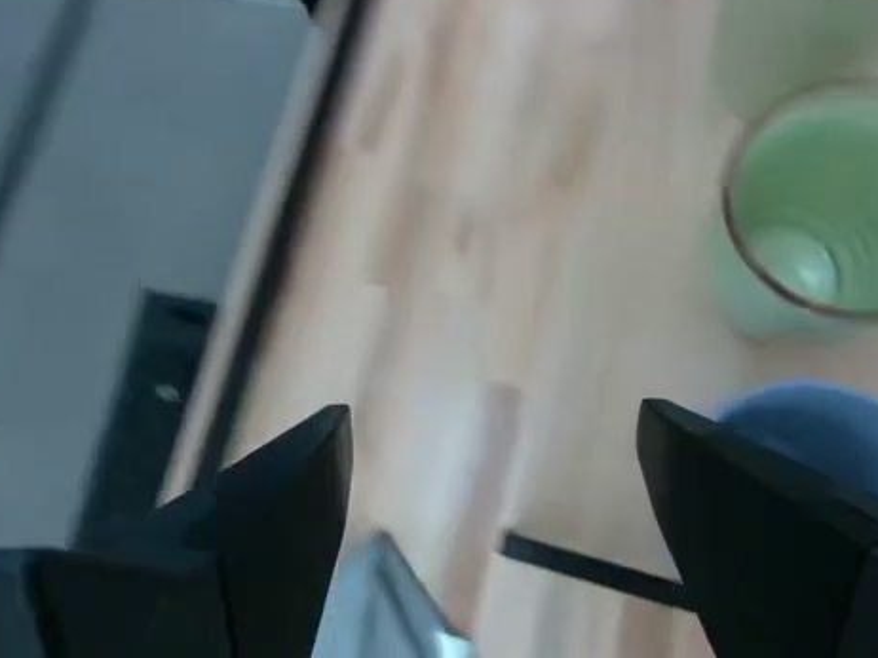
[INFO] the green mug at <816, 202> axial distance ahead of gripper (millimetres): 216
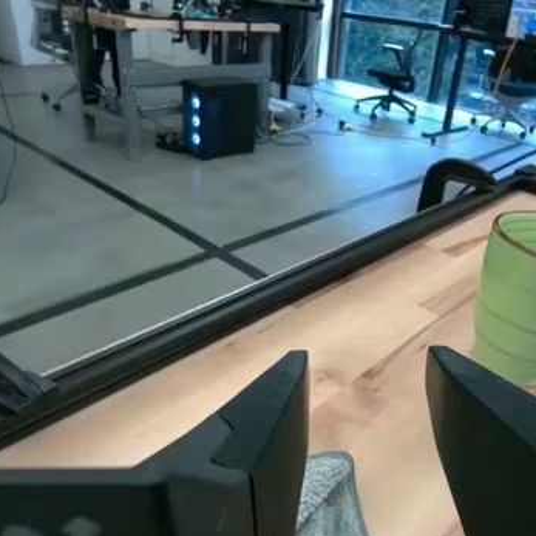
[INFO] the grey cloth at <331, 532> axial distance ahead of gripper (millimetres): 80
